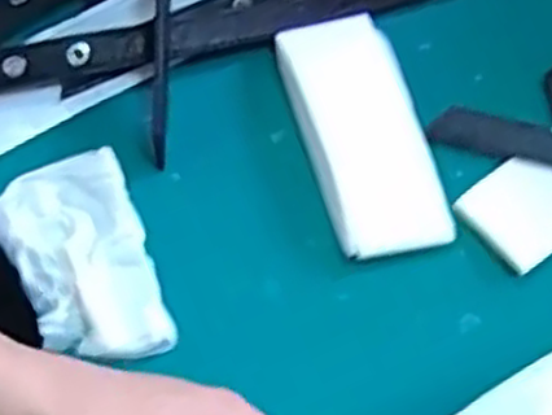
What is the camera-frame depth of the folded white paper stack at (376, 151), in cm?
45.3
